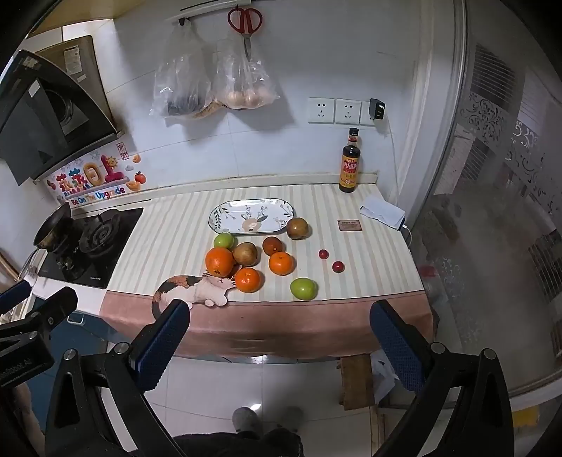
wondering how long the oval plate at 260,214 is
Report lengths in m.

0.273 m

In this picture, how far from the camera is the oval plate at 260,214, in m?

0.700 m

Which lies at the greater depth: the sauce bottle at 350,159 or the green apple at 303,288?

the sauce bottle

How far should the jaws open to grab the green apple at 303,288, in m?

0.062 m

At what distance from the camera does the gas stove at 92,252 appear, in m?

0.616 m

